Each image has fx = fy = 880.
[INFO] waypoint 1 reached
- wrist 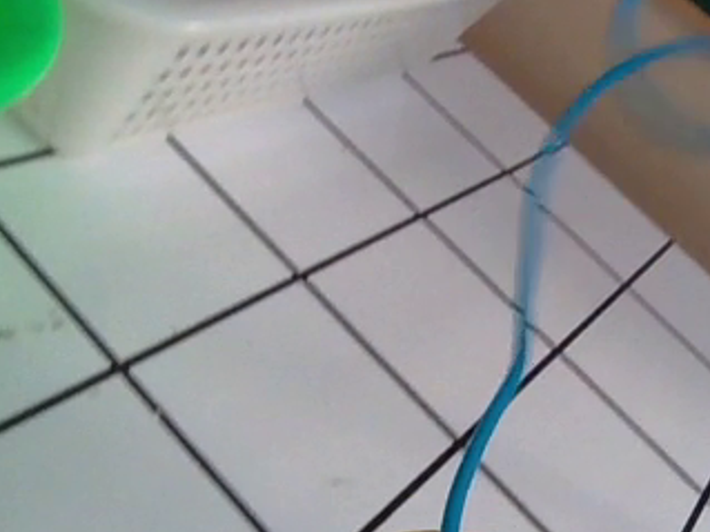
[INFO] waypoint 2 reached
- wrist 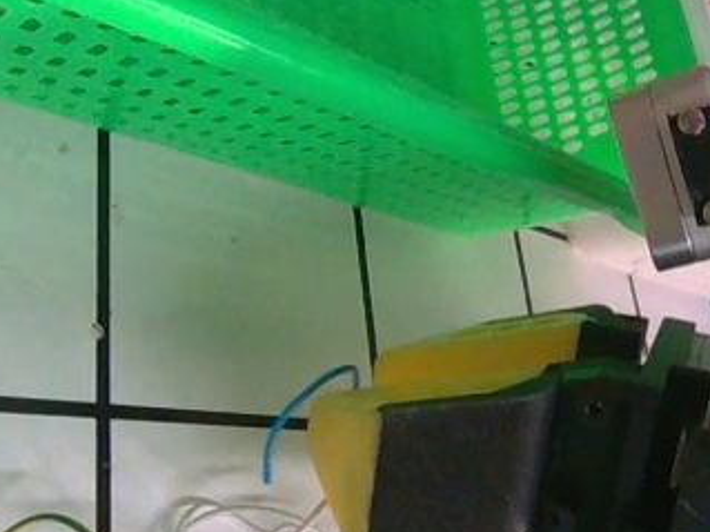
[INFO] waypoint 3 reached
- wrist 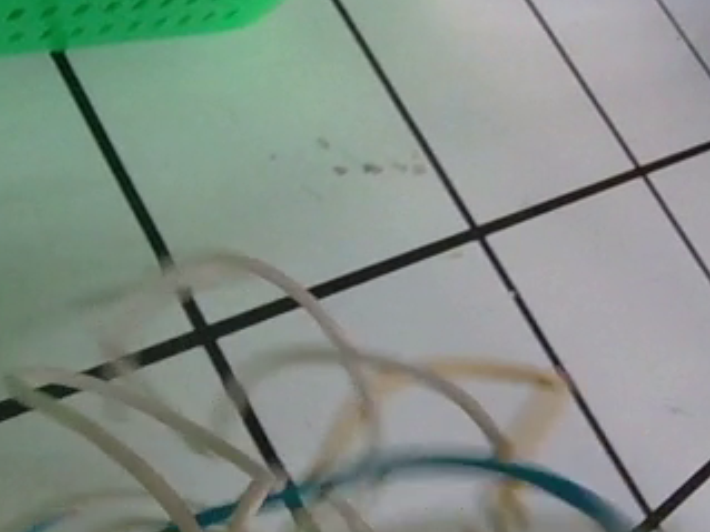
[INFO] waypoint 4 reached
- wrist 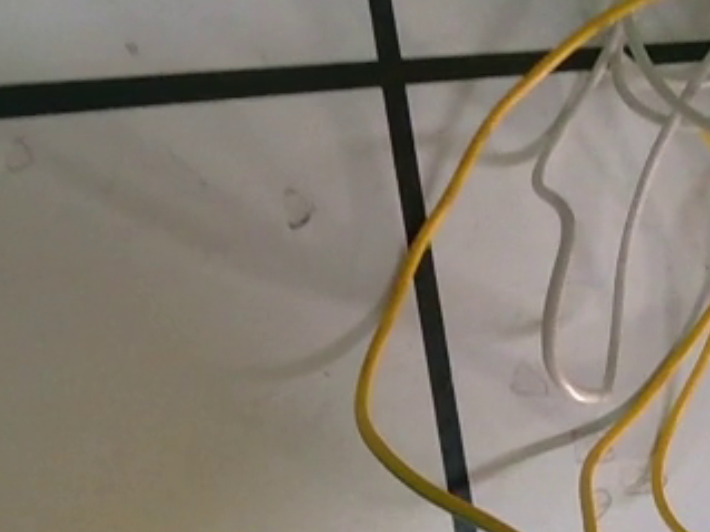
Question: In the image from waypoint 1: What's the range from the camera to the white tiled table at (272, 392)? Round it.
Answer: ~13 inches.

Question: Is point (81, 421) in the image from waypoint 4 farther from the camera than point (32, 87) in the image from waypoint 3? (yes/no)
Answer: No.

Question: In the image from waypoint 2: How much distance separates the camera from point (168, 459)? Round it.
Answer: ~9 inches.

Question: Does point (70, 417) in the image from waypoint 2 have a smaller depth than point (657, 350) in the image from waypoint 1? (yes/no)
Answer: Yes.

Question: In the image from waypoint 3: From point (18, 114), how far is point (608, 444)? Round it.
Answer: ~7 inches.

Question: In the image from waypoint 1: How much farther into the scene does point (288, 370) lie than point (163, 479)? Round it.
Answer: ~2 inches.

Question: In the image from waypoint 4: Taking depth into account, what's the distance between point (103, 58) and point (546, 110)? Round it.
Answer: ~3 inches.

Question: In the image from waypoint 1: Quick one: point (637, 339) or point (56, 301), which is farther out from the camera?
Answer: Point (637, 339).

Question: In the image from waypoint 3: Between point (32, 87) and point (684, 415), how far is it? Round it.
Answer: ~8 inches.

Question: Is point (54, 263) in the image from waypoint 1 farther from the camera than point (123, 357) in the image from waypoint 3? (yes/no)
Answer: Yes.

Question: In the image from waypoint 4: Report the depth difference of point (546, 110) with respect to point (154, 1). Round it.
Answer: ~1 inch.

